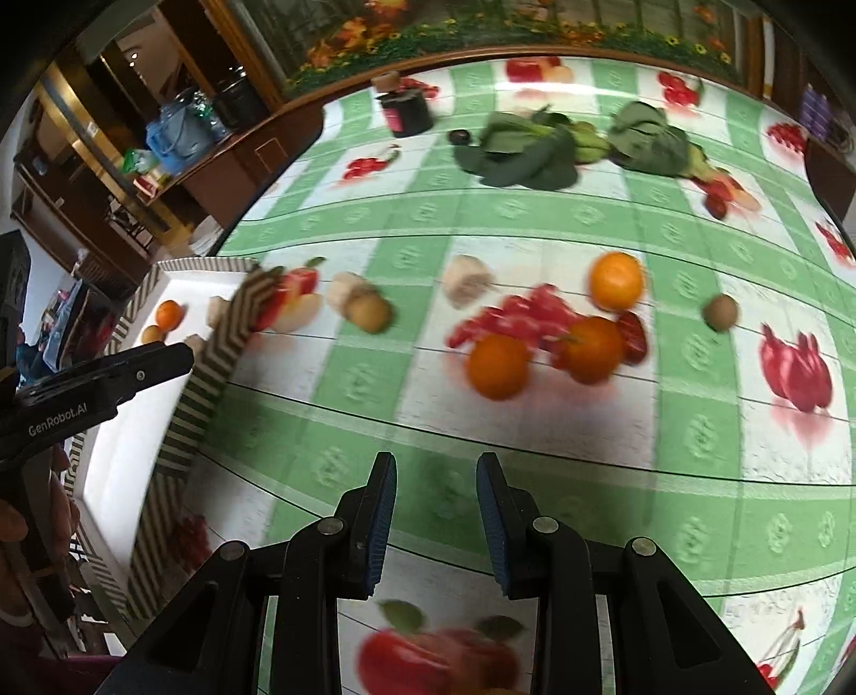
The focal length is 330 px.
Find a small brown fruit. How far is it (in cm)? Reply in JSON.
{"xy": [369, 312], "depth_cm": 18.8}
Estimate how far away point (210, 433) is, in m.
0.211
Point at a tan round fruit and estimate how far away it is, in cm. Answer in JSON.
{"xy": [153, 334], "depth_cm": 25.5}
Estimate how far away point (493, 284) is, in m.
0.195
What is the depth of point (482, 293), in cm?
19.4
